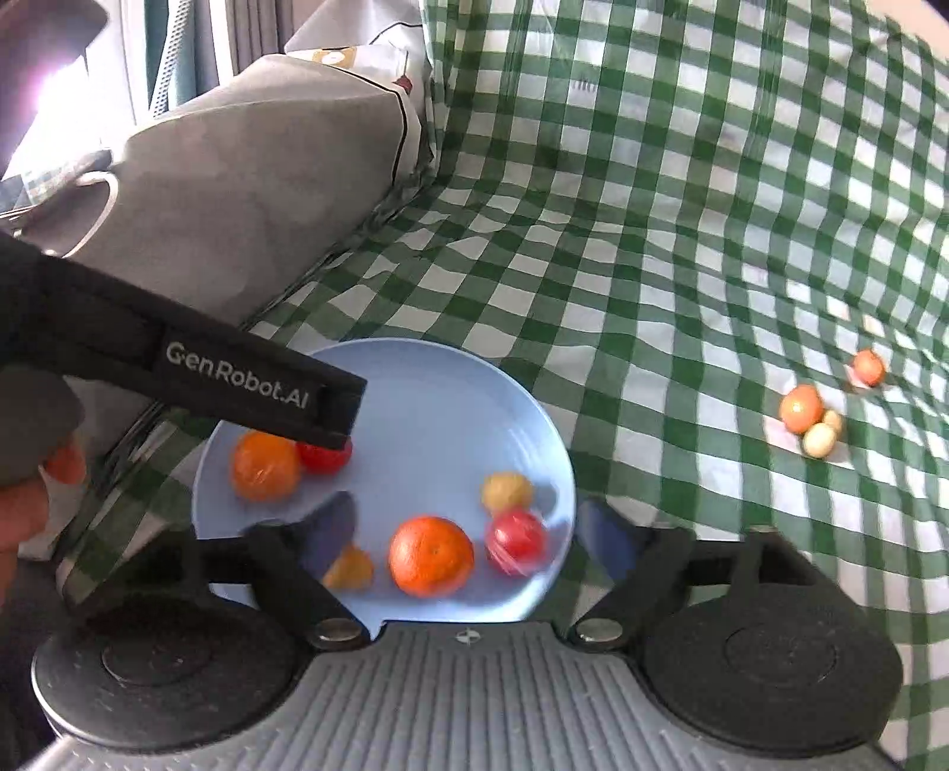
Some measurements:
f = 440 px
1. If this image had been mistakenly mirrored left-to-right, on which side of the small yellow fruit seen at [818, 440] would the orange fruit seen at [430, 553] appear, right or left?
Right
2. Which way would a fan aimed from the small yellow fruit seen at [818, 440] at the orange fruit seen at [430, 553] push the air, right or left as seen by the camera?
Left
